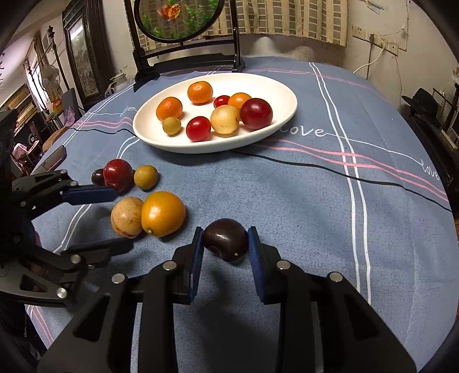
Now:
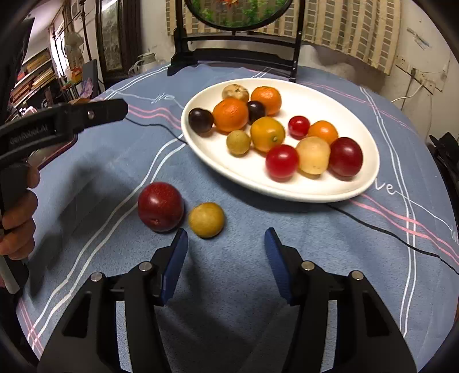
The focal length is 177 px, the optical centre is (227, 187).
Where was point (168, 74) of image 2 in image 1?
[134, 90]
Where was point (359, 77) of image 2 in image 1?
[318, 56]
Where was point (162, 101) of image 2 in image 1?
[126, 112]
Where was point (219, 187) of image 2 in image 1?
[158, 158]
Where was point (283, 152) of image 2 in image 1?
[196, 121]
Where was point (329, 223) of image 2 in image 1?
[237, 163]
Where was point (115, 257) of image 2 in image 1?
[91, 217]
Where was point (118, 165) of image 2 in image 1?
[95, 163]
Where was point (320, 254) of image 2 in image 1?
[231, 187]
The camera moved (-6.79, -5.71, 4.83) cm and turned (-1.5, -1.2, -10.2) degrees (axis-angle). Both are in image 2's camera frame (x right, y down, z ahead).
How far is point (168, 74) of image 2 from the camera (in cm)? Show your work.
Match in image 1: (134, 90)
Lens distortion: too large to triangulate
Estimated depth ≈ 40.8 cm
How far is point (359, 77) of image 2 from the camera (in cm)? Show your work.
Match in image 1: (318, 56)
Lens distortion: too large to triangulate
Estimated depth ≈ 64.9 cm
